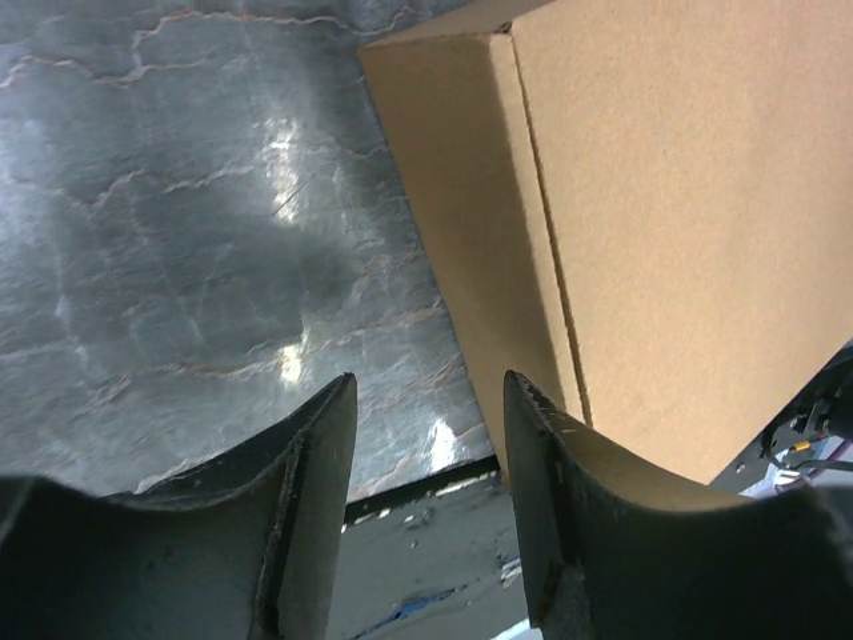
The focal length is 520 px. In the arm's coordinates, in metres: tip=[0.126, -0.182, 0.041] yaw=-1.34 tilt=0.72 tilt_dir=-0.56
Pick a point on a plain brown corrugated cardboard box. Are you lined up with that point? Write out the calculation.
Plain brown corrugated cardboard box: pixel (627, 172)
Where the gripper would land, going straight down: (373, 342)
Gap right in the image ~ 0.040 m
Gap up in the image ~ 0.058 m
Image right, in the arm's axes = (cos(yaw), sin(yaw)) = (cos(-1.34), sin(-1.34)) = (0.229, -0.973)
Image up, in the arm's axes = (-sin(yaw), cos(yaw)) = (0.973, 0.229)
Move = gap right * image right + gap up * image up = 0.040 * (0.229, -0.973) + 0.058 * (0.973, 0.229) = (0.066, -0.026) m
Goal = tip + move = (0.126, -0.182) + (0.066, -0.026) = (0.192, -0.208) m
Distance to move = sqrt(0.066**2 + (-0.026)**2) = 0.071 m
Lined up (within 0.02 m)? 0.071 >= 0.02, so no
